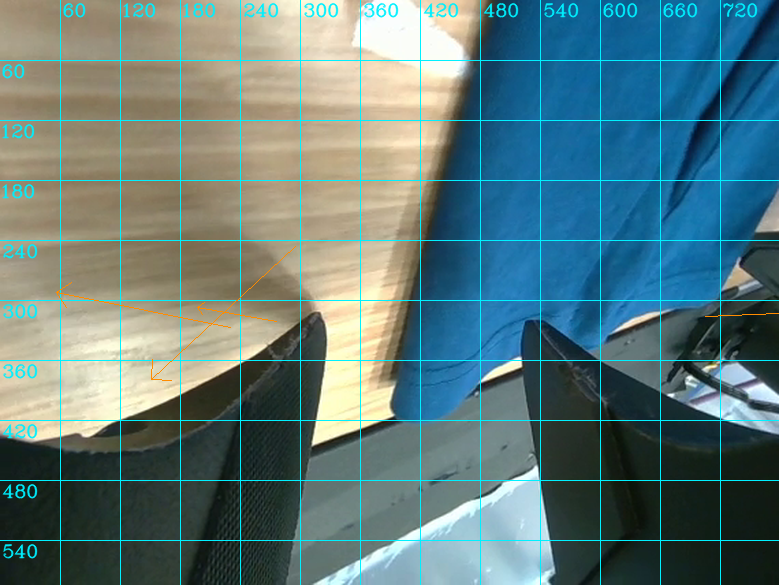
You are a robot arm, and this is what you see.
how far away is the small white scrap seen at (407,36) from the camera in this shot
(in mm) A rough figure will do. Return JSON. {"result_mm": 114}
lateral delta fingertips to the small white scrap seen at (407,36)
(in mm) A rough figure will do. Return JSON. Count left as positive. {"left_mm": 3}
